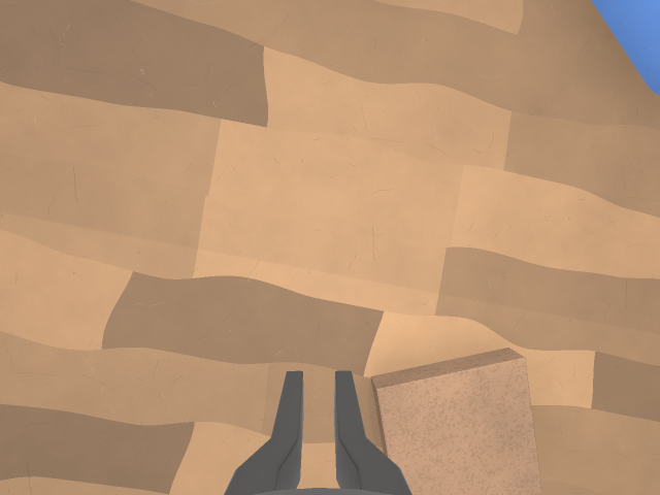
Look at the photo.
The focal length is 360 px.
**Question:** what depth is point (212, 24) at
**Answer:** That's 23.0 cm.

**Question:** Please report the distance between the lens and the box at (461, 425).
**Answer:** It's 24.3 cm away.

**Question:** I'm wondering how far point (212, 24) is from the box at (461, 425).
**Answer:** Approximately 31.3 cm.

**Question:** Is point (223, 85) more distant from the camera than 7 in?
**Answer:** Yes

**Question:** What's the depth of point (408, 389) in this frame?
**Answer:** Approximately 23.8 cm.

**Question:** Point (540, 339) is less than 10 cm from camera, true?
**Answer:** No

